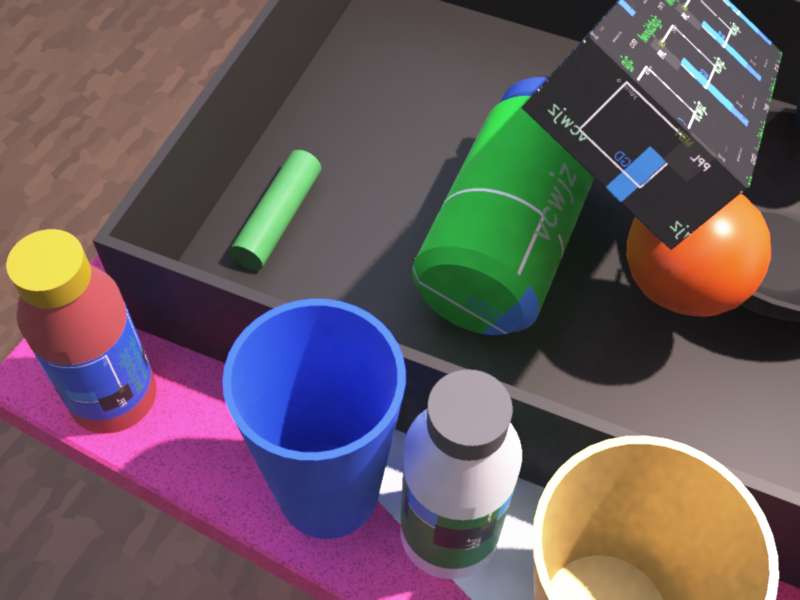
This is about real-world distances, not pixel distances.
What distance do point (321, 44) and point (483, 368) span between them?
249 mm

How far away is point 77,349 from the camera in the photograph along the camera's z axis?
414 mm

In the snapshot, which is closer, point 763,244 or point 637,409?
point 763,244

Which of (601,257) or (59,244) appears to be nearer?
(59,244)

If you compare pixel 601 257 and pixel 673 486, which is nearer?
pixel 673 486

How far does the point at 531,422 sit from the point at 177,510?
0.176m

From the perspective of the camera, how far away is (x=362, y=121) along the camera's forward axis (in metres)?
0.590

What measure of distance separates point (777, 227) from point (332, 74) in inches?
10.92

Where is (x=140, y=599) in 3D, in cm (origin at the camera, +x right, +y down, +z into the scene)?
(-27.6, 31.8, 104.9)

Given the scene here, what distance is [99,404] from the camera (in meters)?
0.456

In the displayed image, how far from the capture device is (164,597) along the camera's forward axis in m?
1.050

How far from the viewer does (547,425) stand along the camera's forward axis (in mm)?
418

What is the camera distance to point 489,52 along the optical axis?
0.623 m

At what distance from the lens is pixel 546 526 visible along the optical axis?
0.378 meters

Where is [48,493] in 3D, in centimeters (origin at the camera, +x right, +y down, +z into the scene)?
(-39.6, 21.8, 111.1)

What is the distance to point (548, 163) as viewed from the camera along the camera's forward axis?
0.491 metres

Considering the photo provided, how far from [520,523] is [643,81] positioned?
21.1cm
